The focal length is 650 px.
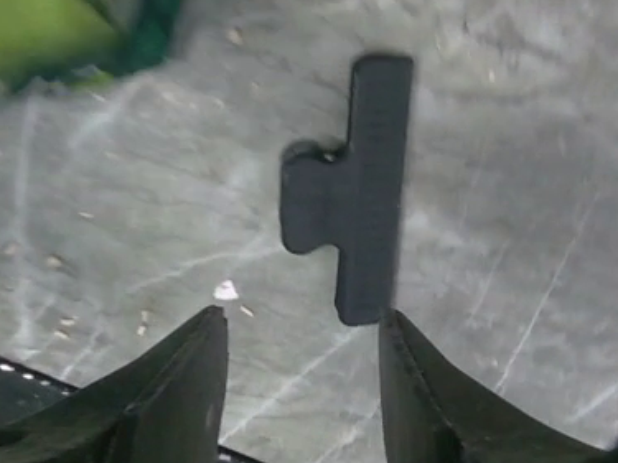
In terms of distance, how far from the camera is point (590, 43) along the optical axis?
213mm

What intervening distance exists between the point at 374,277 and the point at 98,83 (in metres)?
0.123

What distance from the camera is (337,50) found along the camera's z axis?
0.224 meters

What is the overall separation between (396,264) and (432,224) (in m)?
0.021

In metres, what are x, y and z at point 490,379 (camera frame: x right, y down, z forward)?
(0.074, 0.060, 0.261)

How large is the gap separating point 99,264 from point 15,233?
36 mm

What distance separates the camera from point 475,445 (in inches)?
2.73

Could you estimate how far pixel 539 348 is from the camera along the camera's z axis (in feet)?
0.831

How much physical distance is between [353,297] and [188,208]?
7.2cm

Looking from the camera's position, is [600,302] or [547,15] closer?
[547,15]

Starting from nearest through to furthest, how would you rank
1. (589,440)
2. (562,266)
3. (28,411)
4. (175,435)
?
(175,435) < (562,266) < (589,440) < (28,411)

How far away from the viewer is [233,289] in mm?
259

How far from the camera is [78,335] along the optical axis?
0.275 m

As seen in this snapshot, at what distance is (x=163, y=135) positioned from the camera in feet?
0.791

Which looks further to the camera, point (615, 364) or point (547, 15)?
point (615, 364)

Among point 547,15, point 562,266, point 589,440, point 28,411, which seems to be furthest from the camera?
point 28,411

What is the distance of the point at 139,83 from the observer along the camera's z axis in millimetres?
235

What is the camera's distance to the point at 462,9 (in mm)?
214

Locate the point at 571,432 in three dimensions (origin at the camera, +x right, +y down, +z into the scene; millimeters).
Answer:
(109, 84, 265)

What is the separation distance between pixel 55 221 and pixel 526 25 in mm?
190

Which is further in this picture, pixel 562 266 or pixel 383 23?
pixel 562 266

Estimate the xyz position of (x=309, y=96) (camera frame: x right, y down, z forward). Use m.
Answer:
(0.000, -0.048, 0.230)

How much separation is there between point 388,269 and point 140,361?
0.479ft
